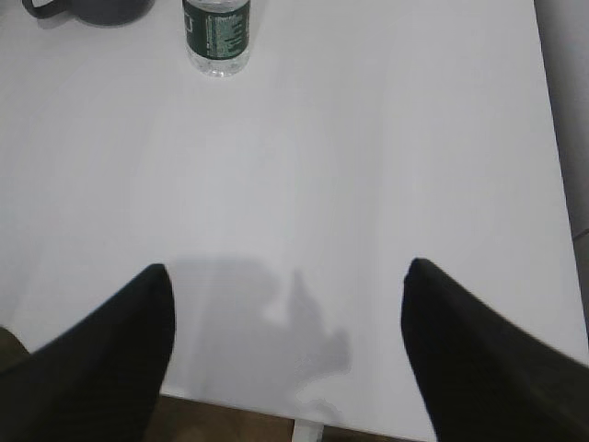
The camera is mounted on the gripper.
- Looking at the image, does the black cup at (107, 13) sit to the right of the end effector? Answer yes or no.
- no
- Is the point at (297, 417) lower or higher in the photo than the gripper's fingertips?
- The point at (297, 417) is lower in the photo.
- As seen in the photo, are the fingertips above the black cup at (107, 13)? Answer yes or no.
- No.
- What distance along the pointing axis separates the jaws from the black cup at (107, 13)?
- Something like 33.9 cm.
